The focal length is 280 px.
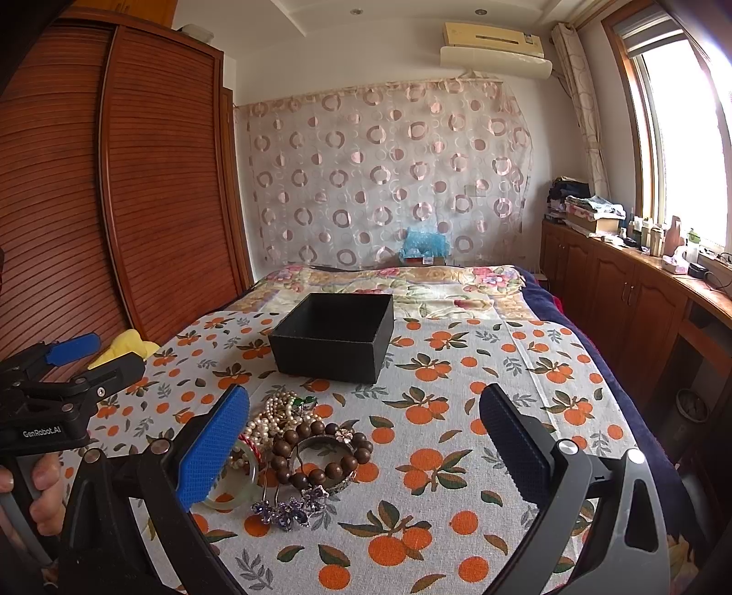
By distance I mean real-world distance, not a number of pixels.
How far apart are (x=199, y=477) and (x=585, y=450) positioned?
29.2cm

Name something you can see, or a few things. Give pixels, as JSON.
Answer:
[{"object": "metal bangle", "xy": [327, 462]}]

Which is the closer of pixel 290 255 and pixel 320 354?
pixel 320 354

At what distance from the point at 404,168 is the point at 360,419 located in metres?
2.061

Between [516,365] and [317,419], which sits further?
[516,365]

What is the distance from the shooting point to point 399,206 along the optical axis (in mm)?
2071

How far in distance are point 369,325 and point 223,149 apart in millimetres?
1366

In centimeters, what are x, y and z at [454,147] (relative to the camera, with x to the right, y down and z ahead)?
(67.8, -120.6, 178.2)

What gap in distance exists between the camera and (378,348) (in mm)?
317

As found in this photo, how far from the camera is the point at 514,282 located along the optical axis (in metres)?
1.271

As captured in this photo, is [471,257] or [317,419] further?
[471,257]

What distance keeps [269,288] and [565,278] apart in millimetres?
1896

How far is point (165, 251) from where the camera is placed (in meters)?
0.907

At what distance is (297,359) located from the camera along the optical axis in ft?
1.055

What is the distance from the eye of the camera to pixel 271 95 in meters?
1.791

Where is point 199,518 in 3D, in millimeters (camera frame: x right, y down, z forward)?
(-138, 176, 156)

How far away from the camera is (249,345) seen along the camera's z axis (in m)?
0.411

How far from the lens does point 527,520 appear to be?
139 millimetres
